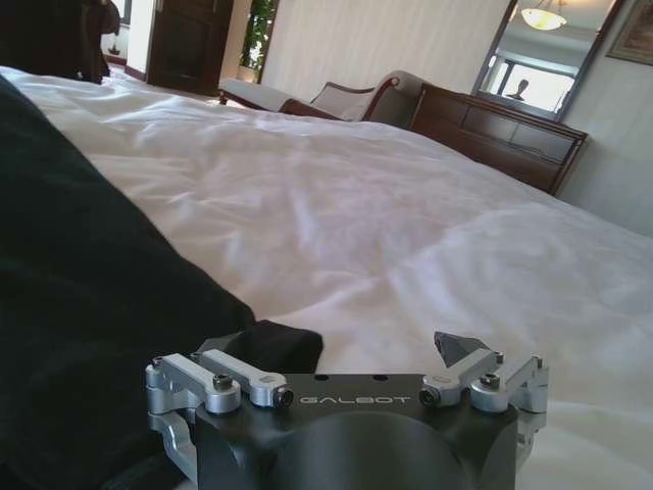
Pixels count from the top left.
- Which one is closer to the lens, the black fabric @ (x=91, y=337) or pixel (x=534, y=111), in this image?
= black fabric @ (x=91, y=337)
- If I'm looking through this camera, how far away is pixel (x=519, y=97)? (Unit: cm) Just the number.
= 294.9
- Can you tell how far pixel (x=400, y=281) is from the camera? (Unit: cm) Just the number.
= 37.9
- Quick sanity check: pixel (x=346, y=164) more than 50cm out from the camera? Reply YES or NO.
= YES.
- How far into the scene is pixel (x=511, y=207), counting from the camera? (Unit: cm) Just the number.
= 78.5
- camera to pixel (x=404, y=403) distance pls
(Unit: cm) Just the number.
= 12.2
